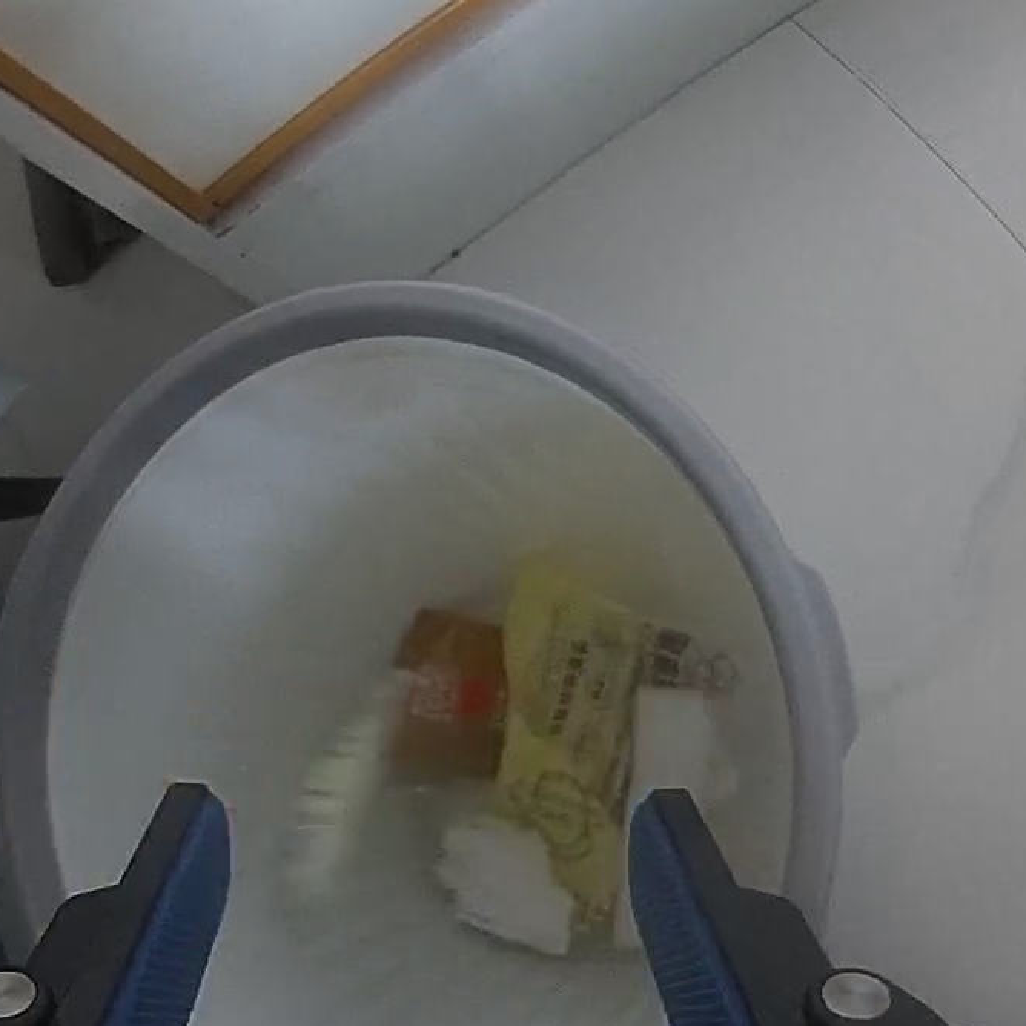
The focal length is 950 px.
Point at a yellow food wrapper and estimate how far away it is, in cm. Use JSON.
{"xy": [575, 650], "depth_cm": 31.6}
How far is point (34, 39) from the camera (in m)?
0.238
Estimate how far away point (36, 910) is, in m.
0.199
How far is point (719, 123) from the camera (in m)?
0.385
